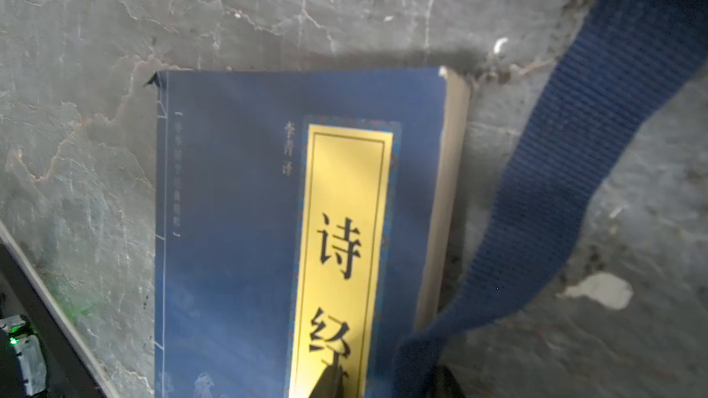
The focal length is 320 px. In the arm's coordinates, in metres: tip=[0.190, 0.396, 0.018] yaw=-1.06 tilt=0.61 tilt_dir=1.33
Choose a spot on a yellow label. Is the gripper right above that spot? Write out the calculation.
Yellow label: at (346, 187)
Going straight down, the gripper lands at: (385, 381)
Offset right in the picture ≈ -0.010 m
Offset up in the picture ≈ 0.053 m
Picture right, in the arm's axes = (cos(yaw), sin(yaw)) = (cos(-1.06), sin(-1.06)) = (0.489, -0.872)
Picture up, in the arm's axes = (-sin(yaw), cos(yaw)) = (0.872, 0.489)
Move = offset right * picture right + offset up * picture up = -0.010 * (0.489, -0.872) + 0.053 * (0.872, 0.489) = (0.041, 0.035) m
Target = tip + move = (0.190, 0.396) + (0.041, 0.035) = (0.231, 0.431) m
Distance to move = sqrt(0.041^2 + 0.035^2) = 0.054 m
Lined up (within 0.02 m)? 0.054 >= 0.02, so no
